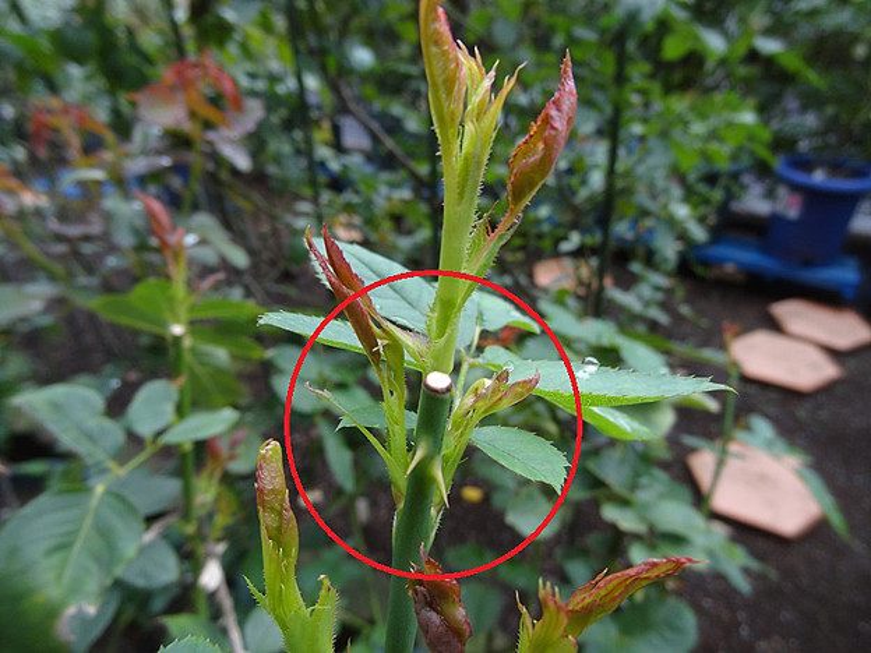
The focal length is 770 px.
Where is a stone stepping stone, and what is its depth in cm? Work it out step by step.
Position in the image: (758, 490)
Endpoints: (687, 456), (818, 521)
Apparent size = √((818 - 687)² + (521 - 456)²) = 146 px
Actual size ≈ 19.1 cm
Depth = focal length × actual size / apparent size = 770 × 19.1 / 146 = 100.7 cm
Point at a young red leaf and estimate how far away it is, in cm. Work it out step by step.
Position in the image: (542, 144)
Endpoints: (500, 226), (570, 57)
Apparent size = √((570 - 500)² + (226 - 57)²) = 183 px
Actual size ≈ 3.2 cm
Depth = focal length × actual size / apparent size = 770 × 3.2 / 183 = 13.5 cm
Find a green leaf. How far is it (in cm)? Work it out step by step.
Position in the image: (596, 383)
Endpoints: (482, 360), (727, 388)
Apparent size = √((727 - 482)² + (388 - 360)²) = 247 px
Actual size ≈ 5.3 cm
Depth = focal length × actual size / apparent size = 770 × 5.3 / 247 = 16.5 cm
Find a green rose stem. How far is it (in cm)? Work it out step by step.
Position in the image: (183, 410)
Endpoints: (177, 260), (200, 614)
Apparent size = √((200 - 177)² + (614 - 260)²) = 355 px
Actual size ≈ 19.0 cm
Depth = focal length × actual size / apparent size = 770 × 19.0 / 355 = 41.2 cm
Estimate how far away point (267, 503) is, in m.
0.155
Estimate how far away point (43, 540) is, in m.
0.352
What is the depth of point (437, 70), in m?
0.134
